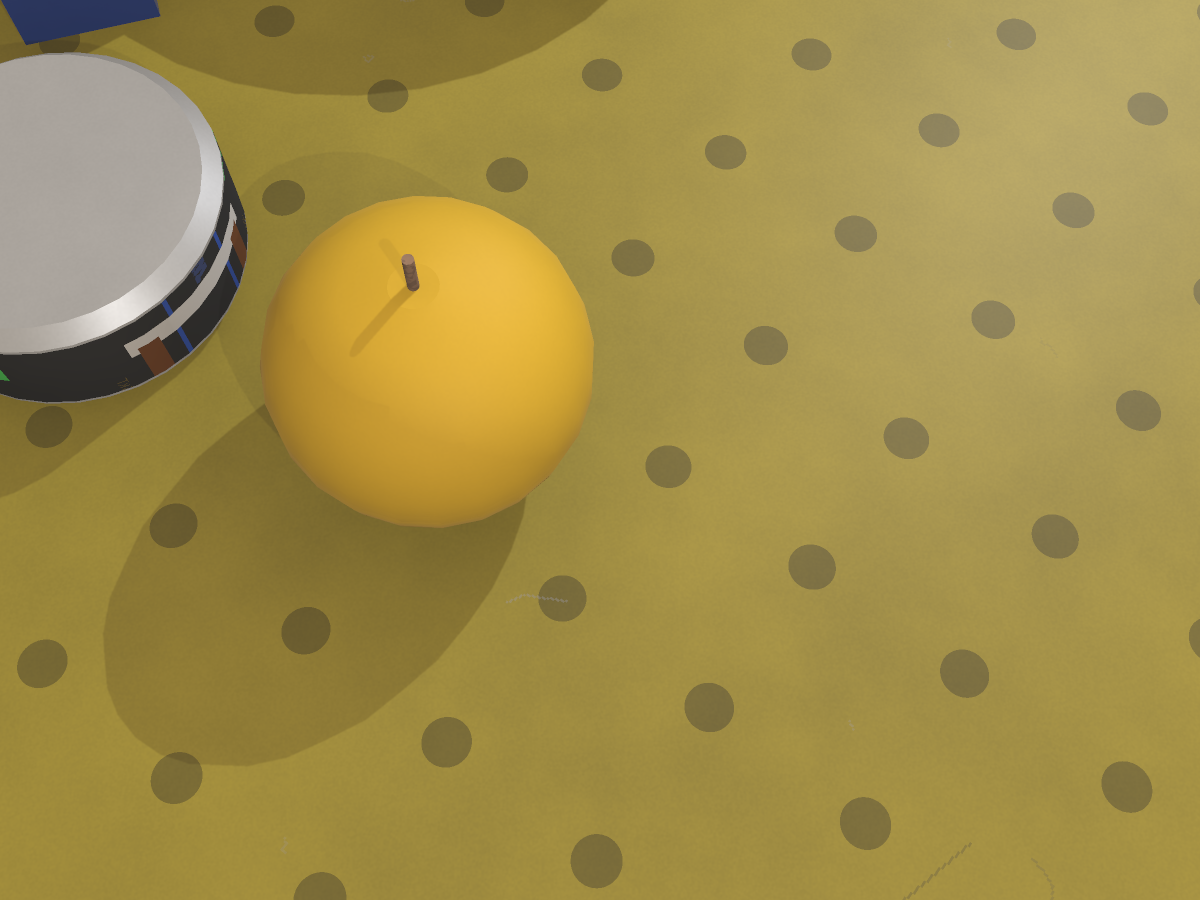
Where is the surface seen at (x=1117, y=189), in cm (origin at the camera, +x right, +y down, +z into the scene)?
(14.0, -7.1, 36.4)

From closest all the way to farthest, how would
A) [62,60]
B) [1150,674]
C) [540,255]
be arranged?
[540,255], [1150,674], [62,60]

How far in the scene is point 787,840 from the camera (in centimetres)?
29.4

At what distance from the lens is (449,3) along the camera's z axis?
38.5cm

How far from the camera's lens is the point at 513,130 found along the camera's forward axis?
368 mm

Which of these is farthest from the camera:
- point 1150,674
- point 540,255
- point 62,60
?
point 62,60

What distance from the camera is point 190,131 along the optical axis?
323 millimetres

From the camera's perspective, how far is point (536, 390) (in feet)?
0.902

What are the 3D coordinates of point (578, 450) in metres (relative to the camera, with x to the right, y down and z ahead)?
(-0.005, 0.000, 0.330)

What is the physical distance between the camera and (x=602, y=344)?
0.342m

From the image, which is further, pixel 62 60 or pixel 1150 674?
pixel 62 60

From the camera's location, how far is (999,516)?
12.81 inches

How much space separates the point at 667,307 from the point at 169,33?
0.538 ft

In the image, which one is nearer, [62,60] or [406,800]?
[406,800]

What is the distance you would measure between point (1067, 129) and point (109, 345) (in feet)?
0.849

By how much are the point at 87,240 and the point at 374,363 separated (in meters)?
0.092

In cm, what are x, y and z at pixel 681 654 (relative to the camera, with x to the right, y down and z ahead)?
(1.9, 4.7, 31.0)

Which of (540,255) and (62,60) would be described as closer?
(540,255)

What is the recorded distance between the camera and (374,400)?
0.874 feet

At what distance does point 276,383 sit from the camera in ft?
0.918

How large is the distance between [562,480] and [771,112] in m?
0.124

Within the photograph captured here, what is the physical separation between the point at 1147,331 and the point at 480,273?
0.595ft
